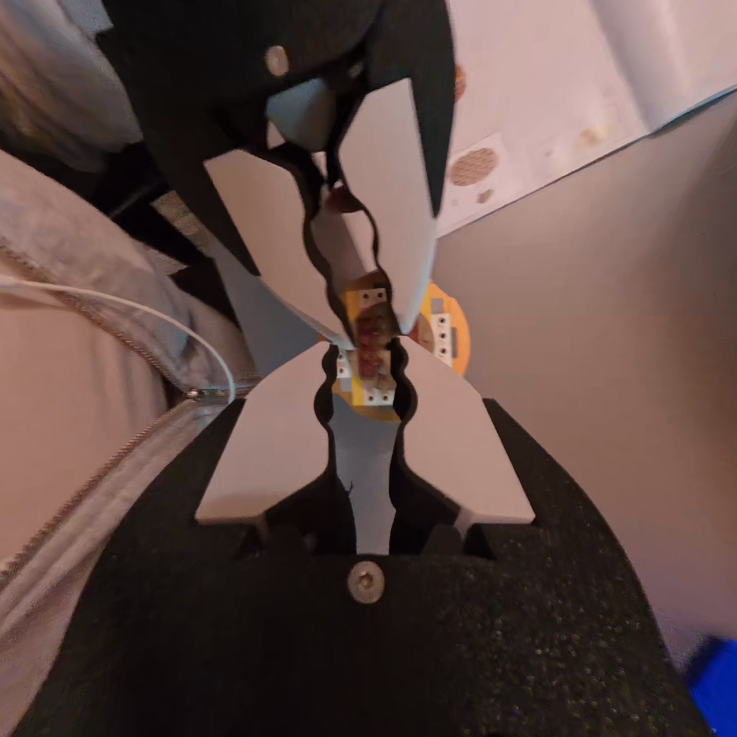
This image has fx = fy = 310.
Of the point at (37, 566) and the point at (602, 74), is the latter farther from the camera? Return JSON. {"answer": true}
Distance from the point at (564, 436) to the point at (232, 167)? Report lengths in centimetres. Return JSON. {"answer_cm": 24.2}
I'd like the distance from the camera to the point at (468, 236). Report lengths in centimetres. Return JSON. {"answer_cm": 21.9}
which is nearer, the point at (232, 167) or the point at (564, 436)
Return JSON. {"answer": "point at (232, 167)"}
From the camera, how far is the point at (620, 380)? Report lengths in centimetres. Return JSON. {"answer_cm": 20.8}
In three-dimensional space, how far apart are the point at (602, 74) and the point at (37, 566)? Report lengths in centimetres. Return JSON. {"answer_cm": 38.4}
